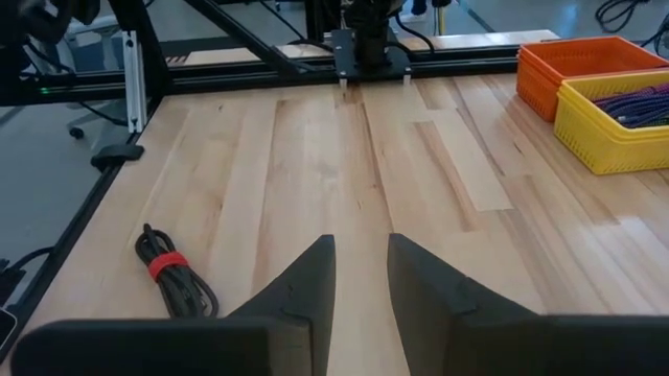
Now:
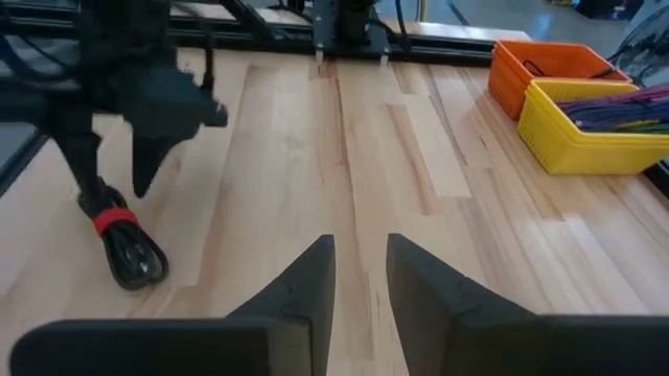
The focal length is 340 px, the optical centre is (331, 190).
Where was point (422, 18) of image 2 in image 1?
[441, 31]
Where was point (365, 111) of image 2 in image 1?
[393, 132]
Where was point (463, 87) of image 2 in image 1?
[491, 95]
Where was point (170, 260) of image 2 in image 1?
[221, 297]
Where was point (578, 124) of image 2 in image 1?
[621, 120]
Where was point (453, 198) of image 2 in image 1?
[493, 211]
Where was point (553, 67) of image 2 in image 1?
[585, 64]
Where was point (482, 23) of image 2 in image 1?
[504, 27]
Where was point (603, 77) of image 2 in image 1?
[643, 67]
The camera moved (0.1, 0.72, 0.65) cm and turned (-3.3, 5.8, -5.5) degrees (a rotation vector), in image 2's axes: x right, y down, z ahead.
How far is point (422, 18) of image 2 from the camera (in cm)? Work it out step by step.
In image 1: (441, 31)
Lens distortion: small
Corrected for the turn = (441, 31) rotated by (3.3, -5.8, 5.5) degrees = (422, 21)
Parallax in y = 21 − 18 = 3 px, too small to triangulate
Depth by eye ≈ 113.7 cm
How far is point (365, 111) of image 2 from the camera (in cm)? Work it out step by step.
In image 1: (393, 132)
Lens distortion: small
Corrected for the turn = (393, 132) rotated by (3.3, -5.8, 5.5) degrees = (365, 117)
Parallax in y = 117 − 111 = 6 px, too small to triangulate
Depth by eye ≈ 46.6 cm
